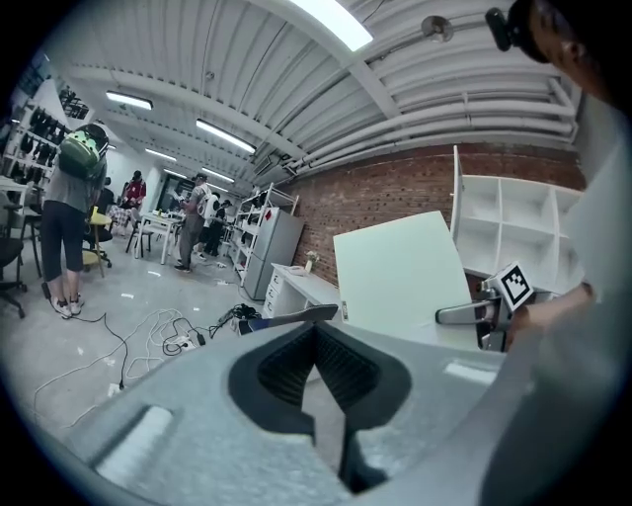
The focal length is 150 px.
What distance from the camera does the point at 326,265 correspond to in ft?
6.585

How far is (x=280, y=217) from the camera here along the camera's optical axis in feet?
7.368

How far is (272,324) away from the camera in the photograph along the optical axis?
0.747m

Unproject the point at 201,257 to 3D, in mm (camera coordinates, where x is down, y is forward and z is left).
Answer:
(176, 3255, 2866)

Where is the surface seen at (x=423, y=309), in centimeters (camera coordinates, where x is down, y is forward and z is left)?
(10.1, 21.2, -18.2)

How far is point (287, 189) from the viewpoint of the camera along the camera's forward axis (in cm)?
358.9

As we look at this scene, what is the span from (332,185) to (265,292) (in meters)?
2.058

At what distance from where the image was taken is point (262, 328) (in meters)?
0.993

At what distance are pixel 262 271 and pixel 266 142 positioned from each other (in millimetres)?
2652

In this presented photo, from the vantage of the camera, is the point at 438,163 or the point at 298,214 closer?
the point at 438,163

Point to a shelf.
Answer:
(514, 219)

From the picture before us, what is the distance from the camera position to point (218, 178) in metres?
4.307

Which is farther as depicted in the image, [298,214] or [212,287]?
[298,214]

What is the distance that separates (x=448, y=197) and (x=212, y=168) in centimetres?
607.7

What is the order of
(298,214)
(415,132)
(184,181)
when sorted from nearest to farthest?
(415,132) → (298,214) → (184,181)

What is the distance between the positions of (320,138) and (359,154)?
93.1 cm

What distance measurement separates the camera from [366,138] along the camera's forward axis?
63.42 inches

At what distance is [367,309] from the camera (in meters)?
0.254
